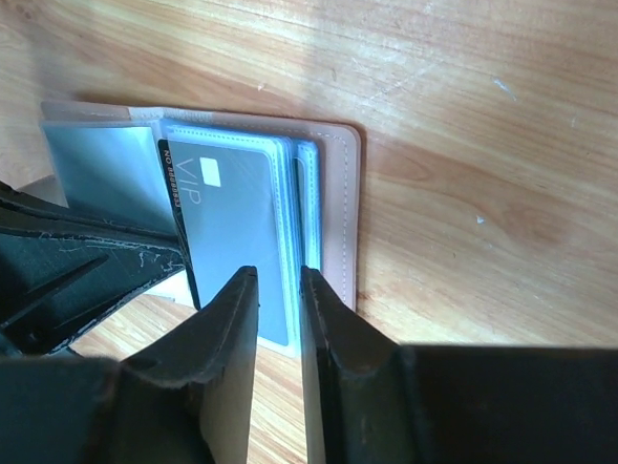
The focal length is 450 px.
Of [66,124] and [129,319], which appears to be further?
[129,319]

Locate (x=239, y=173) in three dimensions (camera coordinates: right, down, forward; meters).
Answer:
(-0.026, -0.022, 0.165)

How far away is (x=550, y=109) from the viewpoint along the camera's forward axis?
4.55 inches

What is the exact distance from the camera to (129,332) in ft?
0.97

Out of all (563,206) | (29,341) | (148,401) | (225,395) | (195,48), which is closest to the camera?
(148,401)

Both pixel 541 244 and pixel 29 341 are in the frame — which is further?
pixel 29 341

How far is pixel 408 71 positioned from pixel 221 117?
2.86 inches

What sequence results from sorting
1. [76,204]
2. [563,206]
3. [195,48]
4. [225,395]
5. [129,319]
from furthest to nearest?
[129,319]
[76,204]
[195,48]
[563,206]
[225,395]

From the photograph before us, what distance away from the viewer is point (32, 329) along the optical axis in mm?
186

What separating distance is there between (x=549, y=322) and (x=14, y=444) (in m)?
0.15

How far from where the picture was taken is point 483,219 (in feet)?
0.45

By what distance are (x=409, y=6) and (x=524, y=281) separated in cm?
8.7

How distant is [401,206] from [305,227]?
0.04 meters

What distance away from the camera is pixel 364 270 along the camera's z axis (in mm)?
170

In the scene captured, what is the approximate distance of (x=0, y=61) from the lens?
222 mm

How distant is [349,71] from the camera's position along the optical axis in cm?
13.6

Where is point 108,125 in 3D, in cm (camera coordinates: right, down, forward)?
(-8.8, -4.7, 19.0)

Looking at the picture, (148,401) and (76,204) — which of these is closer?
(148,401)

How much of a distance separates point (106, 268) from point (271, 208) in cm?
8.3

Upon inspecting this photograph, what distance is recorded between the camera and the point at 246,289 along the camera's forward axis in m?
0.12

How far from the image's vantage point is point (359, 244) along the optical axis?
0.17m

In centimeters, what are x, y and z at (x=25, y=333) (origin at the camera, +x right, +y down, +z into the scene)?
(-12.1, 4.3, 18.3)
